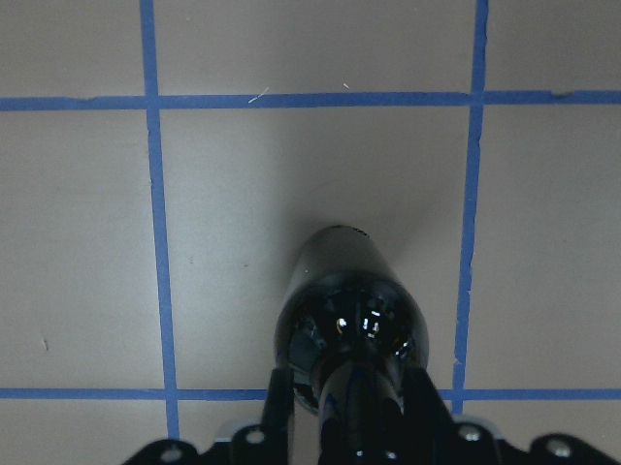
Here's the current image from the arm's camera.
**Question:** Camera-to-point at (594, 156) range, in millimeters?
**Answer:** 337 mm

**Question:** closer to camera: the point at (481, 437) or the point at (30, 15)?
**Answer:** The point at (481, 437)

**Question:** The point at (289, 354) or the point at (62, 447), which one's closer?
**Answer:** The point at (289, 354)

**Question:** Tell me how far into the scene the point at (326, 73) sits, measured from the camera. I need it in millimeters.
**Answer:** 329 mm

**Question:** depth from camera for the point at (387, 217)
I need it in millimeters.
**Answer:** 348 mm

